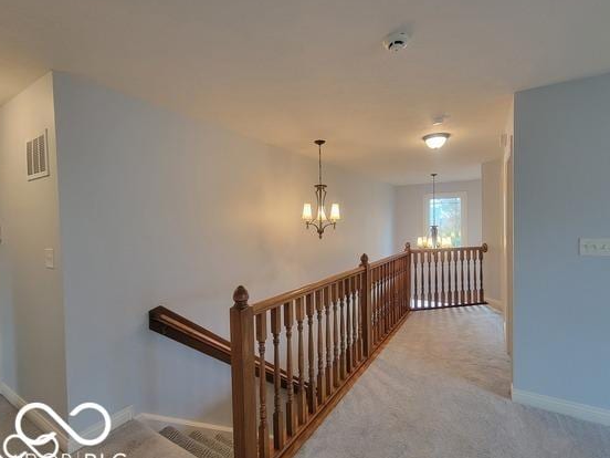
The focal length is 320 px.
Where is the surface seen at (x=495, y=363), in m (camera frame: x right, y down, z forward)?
(1.75, 1.23, 2.86)

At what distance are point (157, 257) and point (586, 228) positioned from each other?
2990 mm

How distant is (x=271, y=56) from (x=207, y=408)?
9.29ft

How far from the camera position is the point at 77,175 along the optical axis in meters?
2.03

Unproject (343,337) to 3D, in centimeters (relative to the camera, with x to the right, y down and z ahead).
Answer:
(32, 89, 259)

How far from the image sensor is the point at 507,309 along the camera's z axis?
3094 mm

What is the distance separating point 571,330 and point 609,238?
65 cm

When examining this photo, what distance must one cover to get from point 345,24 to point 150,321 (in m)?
2.25

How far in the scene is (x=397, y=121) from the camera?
289 centimetres

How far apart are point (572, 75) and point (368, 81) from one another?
4.26ft

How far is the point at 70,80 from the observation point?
2022 millimetres

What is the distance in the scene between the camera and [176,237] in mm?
2610

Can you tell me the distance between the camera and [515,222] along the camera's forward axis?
227cm

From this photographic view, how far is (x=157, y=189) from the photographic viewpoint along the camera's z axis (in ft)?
8.15

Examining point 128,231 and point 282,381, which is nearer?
point 128,231

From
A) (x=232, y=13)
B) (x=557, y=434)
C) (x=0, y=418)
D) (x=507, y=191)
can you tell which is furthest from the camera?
(x=507, y=191)

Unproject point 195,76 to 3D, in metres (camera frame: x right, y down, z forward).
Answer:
(-0.68, -0.94, 2.06)

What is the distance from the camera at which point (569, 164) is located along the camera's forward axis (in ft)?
6.84

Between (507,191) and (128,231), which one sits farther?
(507,191)

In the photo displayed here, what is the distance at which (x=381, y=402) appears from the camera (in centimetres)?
230

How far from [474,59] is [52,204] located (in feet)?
8.62

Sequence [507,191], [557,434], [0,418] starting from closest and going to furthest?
[557,434] → [0,418] → [507,191]

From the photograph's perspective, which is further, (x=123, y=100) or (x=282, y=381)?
(x=282, y=381)
